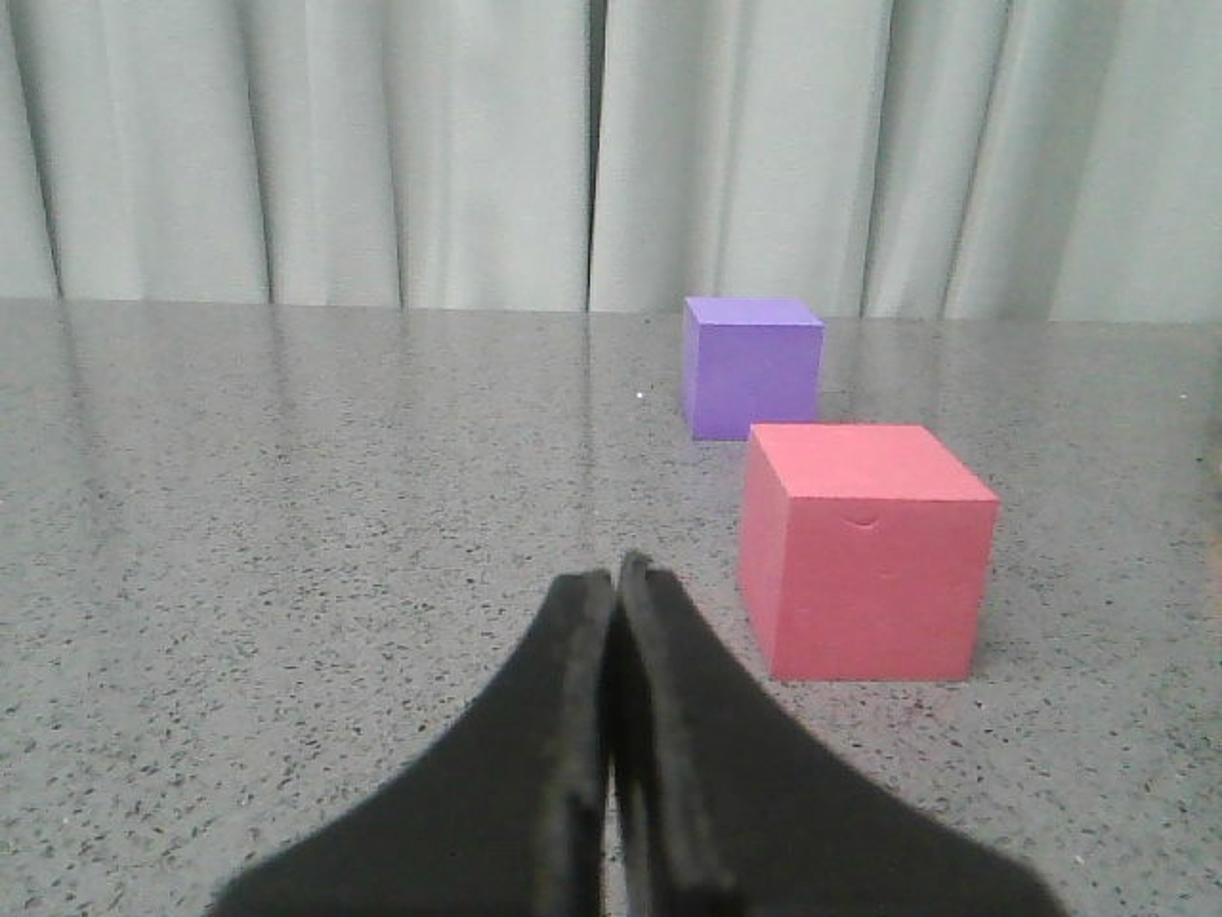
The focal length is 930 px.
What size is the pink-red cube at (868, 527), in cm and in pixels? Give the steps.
Real size: about 8.2 cm
Endpoints: (868, 425), (868, 679)
Apparent size = 679 - 425 = 254 px
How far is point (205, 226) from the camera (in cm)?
69.1
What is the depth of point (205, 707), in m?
0.26
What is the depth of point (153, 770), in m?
0.24
